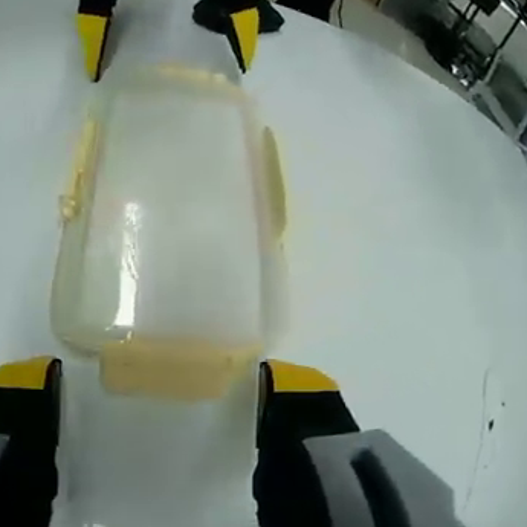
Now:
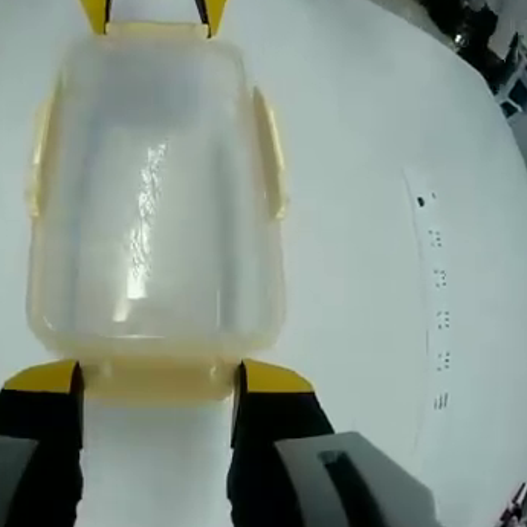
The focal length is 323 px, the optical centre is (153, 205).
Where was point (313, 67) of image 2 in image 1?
[416, 255]
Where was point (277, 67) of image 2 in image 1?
[377, 279]
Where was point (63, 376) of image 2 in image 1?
on the gripper
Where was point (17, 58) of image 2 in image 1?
out of view
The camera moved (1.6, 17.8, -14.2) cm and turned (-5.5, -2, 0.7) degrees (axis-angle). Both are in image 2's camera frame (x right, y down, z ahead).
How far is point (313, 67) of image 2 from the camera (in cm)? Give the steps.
Same point in image 1: (416, 255)
Lens distortion: too large to triangulate
Depth by eye ≈ 31.6 cm
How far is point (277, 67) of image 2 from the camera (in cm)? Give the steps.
Same point in image 1: (377, 279)
Lens distortion: too large to triangulate
Depth by eye ≈ 30.6 cm
